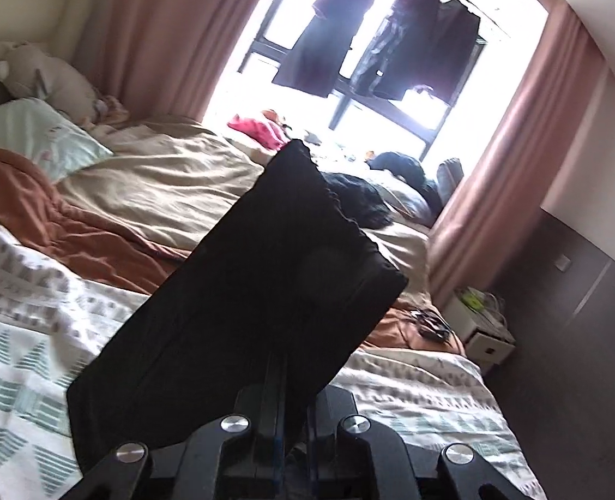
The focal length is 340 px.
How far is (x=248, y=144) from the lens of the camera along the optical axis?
1.441 m

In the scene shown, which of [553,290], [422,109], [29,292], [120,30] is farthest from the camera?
[422,109]

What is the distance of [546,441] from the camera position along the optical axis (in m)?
1.163

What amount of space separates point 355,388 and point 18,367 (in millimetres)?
660

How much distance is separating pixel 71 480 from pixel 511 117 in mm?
2028

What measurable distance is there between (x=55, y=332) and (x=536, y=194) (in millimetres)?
2225

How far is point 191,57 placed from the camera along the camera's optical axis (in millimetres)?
1084

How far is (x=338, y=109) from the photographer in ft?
7.481

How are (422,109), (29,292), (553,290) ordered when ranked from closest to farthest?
(29,292) → (553,290) → (422,109)

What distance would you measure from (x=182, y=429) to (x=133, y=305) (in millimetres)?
544

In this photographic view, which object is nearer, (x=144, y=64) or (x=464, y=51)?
(x=144, y=64)

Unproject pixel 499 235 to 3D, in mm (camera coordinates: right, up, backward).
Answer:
(1075, 97, -1677)

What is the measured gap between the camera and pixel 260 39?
6.469 ft

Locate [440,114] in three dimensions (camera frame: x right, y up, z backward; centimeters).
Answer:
(105.9, 108.2, -237.9)

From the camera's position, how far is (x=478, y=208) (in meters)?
1.553

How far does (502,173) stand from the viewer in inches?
59.26

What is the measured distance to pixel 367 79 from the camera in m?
1.812

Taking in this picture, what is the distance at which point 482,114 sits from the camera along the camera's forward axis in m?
2.073

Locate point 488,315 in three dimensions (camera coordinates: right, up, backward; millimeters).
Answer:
(1018, -346, -1669)

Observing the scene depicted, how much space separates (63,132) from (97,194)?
0.196 meters

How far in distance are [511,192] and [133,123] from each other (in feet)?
5.992

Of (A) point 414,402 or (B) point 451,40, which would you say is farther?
(B) point 451,40

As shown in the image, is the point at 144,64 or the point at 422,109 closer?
the point at 144,64
